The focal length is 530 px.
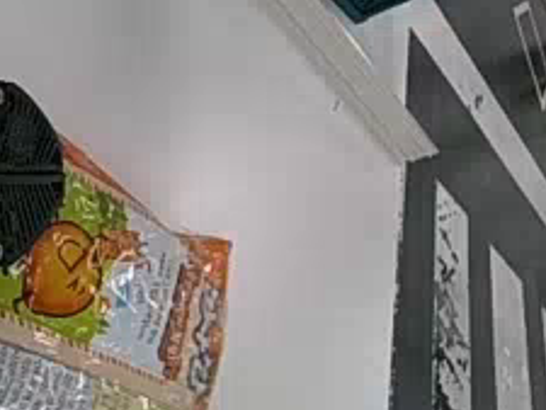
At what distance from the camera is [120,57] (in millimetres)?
332

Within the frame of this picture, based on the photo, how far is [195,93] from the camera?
15.06 inches

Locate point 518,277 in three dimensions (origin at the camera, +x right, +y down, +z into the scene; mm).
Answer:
(1562, 460, 3559)

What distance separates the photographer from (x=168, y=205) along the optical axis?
343 millimetres

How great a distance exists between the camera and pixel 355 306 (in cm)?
49.1

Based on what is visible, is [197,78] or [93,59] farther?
[197,78]

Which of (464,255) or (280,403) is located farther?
(464,255)

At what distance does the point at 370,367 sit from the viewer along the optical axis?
48.9cm

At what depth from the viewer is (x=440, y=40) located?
3.360m

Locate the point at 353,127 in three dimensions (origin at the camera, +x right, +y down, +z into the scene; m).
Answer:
(0.083, -0.083, 0.562)

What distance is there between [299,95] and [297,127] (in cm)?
3.4

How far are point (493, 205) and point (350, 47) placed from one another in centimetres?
326.7

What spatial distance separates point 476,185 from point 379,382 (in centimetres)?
302.2

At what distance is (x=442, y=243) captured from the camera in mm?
2688

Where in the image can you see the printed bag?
(127, 282)

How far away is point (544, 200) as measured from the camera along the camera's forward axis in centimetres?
461.0

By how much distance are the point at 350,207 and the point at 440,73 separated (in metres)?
2.961

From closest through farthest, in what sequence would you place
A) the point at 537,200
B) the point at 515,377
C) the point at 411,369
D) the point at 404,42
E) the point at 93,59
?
the point at 93,59
the point at 404,42
the point at 411,369
the point at 515,377
the point at 537,200
